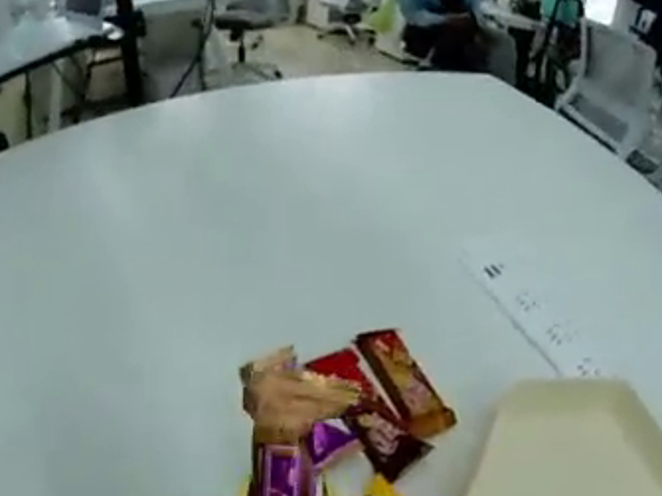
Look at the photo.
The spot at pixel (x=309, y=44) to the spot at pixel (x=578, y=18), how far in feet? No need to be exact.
around 8 ft
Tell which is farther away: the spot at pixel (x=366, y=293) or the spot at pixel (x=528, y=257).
the spot at pixel (x=528, y=257)
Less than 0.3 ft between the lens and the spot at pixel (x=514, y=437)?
no
